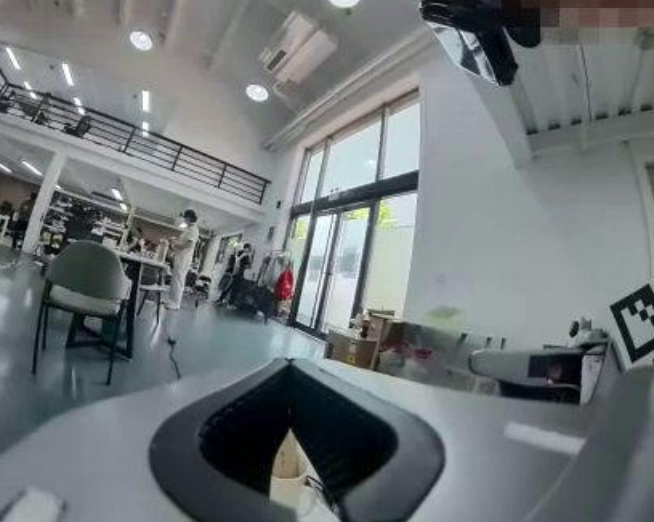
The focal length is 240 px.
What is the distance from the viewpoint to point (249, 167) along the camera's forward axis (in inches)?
249.93

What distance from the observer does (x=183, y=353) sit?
1.889 m

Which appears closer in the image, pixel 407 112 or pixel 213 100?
pixel 407 112

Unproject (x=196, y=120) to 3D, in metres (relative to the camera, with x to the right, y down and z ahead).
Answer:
(-3.414, -3.762, 5.259)

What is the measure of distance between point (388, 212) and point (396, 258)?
786mm

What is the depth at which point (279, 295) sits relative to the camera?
179.71 inches

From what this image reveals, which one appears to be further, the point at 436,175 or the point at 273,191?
the point at 273,191

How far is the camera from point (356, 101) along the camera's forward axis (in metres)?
4.405

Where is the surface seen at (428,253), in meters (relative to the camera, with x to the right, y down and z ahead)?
(1.168, -0.073, 2.729)

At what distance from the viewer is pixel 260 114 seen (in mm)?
6266

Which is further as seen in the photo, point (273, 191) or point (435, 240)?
point (273, 191)

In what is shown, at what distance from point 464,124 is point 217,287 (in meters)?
5.869

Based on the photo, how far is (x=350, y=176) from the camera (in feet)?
15.209

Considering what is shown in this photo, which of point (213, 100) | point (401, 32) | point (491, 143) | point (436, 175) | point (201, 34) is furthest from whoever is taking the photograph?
point (213, 100)

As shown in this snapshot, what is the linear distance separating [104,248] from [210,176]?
214.81 inches

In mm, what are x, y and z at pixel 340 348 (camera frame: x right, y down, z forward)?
(147, 878, 2395)

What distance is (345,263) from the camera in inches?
165.28

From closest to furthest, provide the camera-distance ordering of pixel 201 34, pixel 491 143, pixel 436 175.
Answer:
pixel 491 143 < pixel 436 175 < pixel 201 34

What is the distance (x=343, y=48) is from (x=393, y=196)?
128.79 inches

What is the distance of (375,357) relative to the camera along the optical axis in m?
2.299

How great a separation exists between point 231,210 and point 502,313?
19.296ft

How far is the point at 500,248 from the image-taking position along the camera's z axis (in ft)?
7.087

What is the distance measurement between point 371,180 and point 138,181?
5178mm
